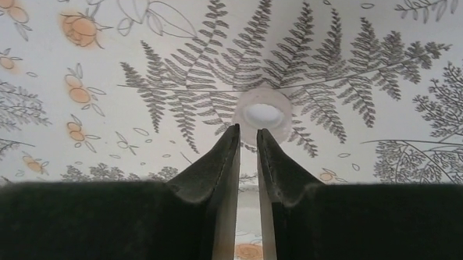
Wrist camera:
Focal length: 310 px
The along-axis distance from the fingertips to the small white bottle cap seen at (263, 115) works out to 0.016 m.
